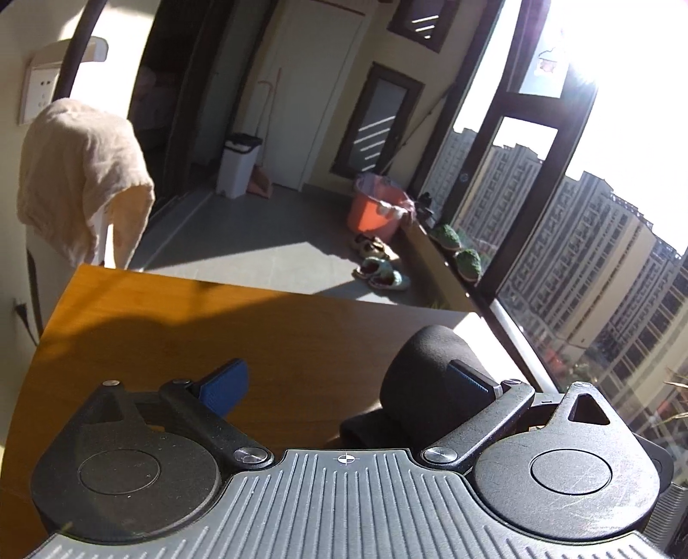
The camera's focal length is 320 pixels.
<question>How far from the camera would you say the surface at <458, 84> is?</question>
<answer>approx. 2.10 meters</answer>
<question>Where along the depth axis is the surface at <291, 317>, counting from the camera?</question>
<answer>approx. 0.36 meters</answer>
<question>How far into the scene is the surface at <402, 247>, counting from the camera?</question>
<answer>approx. 2.11 meters</answer>
<question>Where along the depth axis is the beige cloth at pixel <81, 180>, counting from the camera?</question>
<answer>approx. 0.25 meters</answer>
